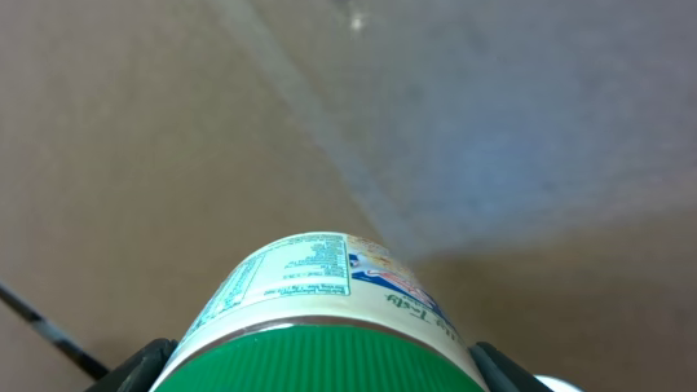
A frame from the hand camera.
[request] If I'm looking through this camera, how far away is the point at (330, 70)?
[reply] 6.1 in
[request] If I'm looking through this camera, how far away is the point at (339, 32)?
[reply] 5.7 in
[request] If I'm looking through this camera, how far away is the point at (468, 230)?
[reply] 6.8 in
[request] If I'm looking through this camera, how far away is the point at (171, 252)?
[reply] 11.0 in
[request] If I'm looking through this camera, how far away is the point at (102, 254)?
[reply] 12.8 in
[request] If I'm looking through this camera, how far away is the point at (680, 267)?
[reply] 5.9 in
